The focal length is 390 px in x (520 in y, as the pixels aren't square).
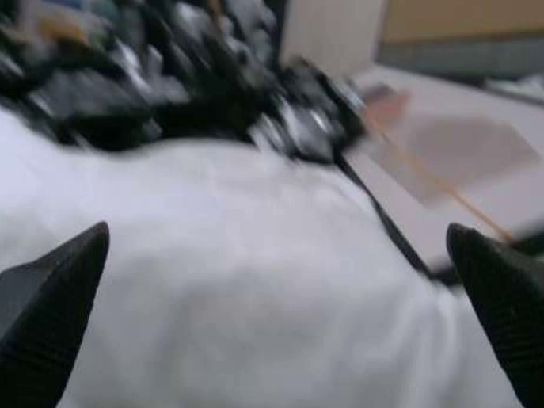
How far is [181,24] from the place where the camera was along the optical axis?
633mm

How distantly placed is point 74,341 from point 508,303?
0.359ft

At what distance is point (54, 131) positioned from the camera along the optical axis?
301mm

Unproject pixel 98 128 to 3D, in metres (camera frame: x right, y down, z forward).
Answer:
(-0.160, -0.052, 0.345)

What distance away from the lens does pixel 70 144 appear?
30.9 cm

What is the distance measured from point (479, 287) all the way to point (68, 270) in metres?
0.11

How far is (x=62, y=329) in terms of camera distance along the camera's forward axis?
0.292 feet

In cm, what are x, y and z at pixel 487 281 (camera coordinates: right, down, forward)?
(5.7, 1.6, 10.5)

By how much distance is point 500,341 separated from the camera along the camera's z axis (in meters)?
0.10

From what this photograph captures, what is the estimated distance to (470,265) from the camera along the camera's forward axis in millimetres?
112

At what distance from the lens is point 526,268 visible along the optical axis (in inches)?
3.76

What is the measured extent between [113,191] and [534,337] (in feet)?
0.79

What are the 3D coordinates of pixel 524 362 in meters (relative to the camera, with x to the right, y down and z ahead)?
(0.059, 0.028, 0.092)

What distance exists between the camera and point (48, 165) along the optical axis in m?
0.26

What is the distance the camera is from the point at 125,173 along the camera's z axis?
301 millimetres
